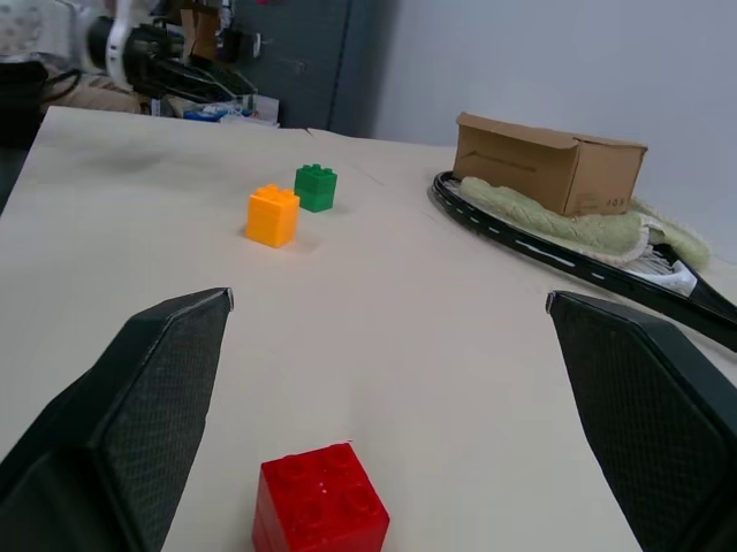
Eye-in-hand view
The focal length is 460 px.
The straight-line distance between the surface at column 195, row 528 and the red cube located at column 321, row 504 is 5 centimetres.
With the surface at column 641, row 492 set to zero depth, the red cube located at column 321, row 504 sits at 6 centimetres.
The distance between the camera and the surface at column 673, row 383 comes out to 6 centimetres.
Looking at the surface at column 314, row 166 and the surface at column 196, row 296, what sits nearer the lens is the surface at column 196, row 296.
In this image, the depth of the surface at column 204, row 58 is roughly 41 centimetres.
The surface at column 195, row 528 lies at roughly 15 centimetres from the camera.
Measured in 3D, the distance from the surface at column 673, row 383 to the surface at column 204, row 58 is 45 centimetres.
